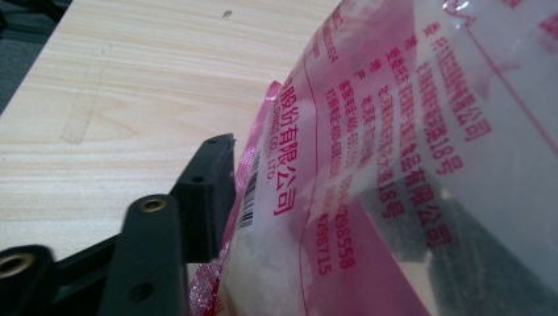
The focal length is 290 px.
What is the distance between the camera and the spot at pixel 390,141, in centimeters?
approx. 7.0 centimeters
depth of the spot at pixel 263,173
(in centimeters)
approx. 10.2 centimeters
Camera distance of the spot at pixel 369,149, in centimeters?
approx. 7.6 centimeters
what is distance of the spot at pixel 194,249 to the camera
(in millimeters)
approx. 83 millimeters
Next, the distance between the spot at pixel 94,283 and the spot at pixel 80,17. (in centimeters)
approx. 20.7 centimeters
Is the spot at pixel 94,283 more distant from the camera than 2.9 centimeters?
yes
